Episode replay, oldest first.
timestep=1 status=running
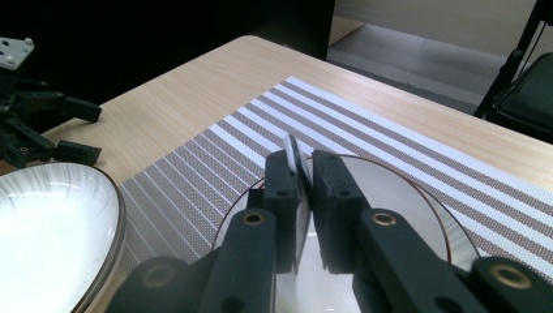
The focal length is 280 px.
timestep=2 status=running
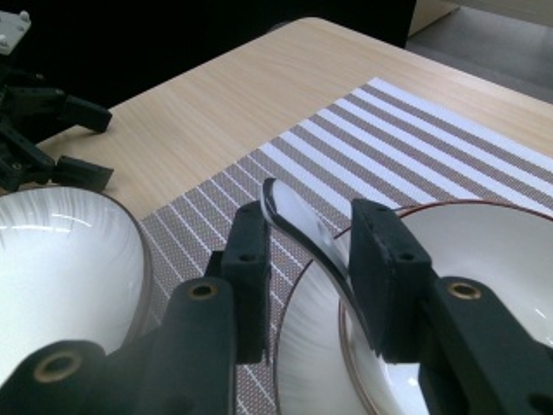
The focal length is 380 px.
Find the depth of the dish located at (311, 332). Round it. Roughly 20 centimetres.
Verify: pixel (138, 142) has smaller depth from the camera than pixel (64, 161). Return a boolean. False
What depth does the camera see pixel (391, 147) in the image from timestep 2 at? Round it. Looks like 30 centimetres.
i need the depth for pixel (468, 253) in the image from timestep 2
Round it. 17 centimetres, roughly.
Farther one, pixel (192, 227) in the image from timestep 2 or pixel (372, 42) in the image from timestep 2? Pixel (372, 42) in the image from timestep 2 is farther.
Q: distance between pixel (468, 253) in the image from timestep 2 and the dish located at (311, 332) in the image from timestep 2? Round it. They're about 9 centimetres apart.
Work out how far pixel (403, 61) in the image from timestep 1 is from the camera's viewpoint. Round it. 164 centimetres, roughly.
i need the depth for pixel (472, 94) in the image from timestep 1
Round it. Its depth is about 139 centimetres.
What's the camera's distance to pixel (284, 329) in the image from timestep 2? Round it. About 18 centimetres from the camera.
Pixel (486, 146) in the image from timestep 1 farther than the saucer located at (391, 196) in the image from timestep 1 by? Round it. Estimated 11 centimetres.
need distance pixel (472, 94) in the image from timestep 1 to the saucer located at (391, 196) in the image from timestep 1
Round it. roughly 154 centimetres
